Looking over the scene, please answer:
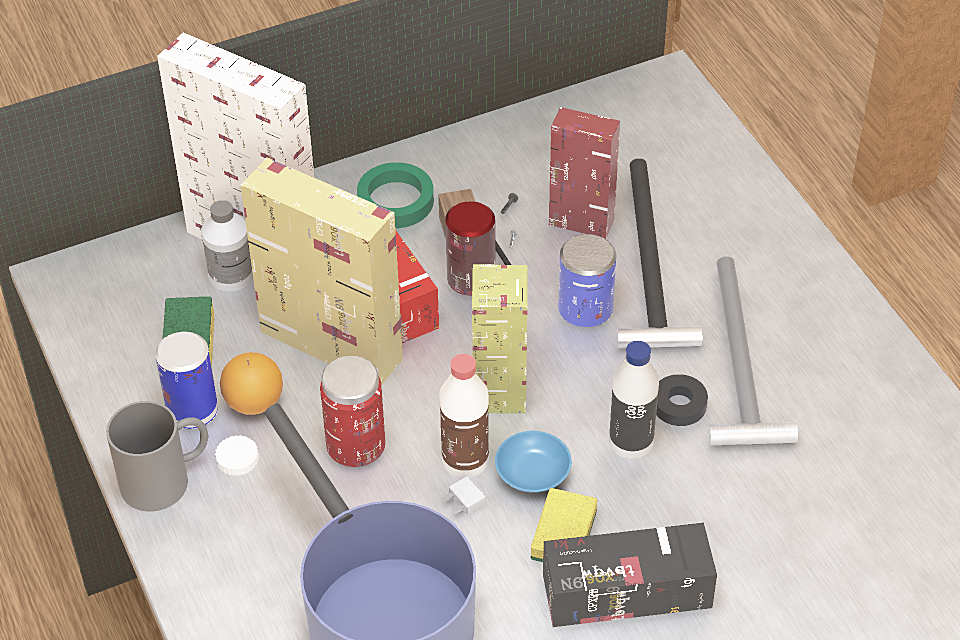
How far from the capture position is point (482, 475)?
249.5cm

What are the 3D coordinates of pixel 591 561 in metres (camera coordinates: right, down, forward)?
(0.130, 0.282, 2.321)

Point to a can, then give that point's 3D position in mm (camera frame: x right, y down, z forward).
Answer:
(586, 280), at (138, -51, 2583)

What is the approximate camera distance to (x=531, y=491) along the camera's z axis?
2.45 metres

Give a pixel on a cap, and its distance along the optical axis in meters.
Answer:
(237, 455), 2.503 meters

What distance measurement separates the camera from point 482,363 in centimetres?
248.6

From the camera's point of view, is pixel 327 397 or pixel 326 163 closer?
pixel 327 397

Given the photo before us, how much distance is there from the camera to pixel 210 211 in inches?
103.40

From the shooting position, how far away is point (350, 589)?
2.38 meters

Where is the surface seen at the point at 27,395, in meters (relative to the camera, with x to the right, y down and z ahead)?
(-0.854, 0.142, 3.757)

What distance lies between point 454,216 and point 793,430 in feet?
1.72

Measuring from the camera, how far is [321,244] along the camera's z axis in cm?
244.2

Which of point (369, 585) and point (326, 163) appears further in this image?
point (326, 163)

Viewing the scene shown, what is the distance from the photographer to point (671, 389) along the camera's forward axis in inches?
100.94

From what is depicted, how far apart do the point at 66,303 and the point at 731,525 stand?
94.5cm

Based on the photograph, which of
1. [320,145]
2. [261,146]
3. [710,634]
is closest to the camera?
[710,634]

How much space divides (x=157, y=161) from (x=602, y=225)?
0.64 m

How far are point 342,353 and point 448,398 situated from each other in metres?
0.24

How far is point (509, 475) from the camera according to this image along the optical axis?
8.157 ft
